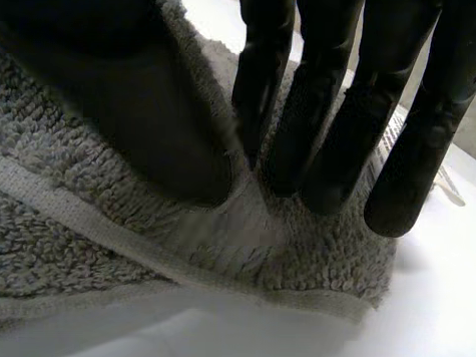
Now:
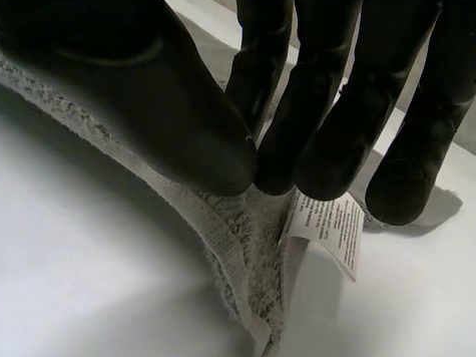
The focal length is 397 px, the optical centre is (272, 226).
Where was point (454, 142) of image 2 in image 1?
out of view
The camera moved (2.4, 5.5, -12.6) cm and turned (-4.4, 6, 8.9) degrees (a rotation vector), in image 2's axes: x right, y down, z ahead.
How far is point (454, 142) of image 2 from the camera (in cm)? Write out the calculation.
In image 1: out of view, so can't triangulate
Estimated depth ≈ 61.9 cm
